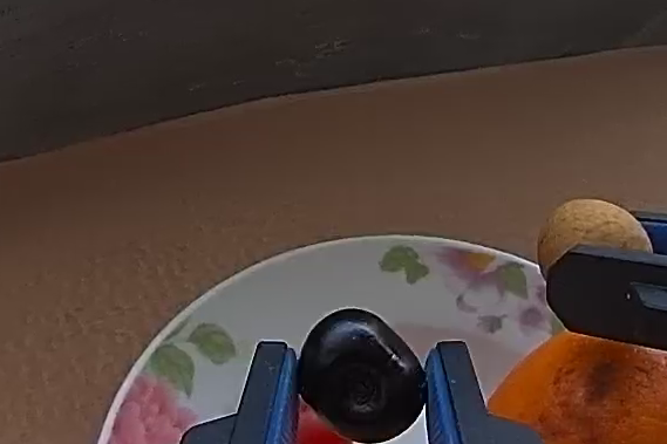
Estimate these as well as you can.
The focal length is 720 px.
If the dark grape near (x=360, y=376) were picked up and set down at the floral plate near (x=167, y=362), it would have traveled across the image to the left.
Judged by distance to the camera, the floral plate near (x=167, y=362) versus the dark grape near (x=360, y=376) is farther.
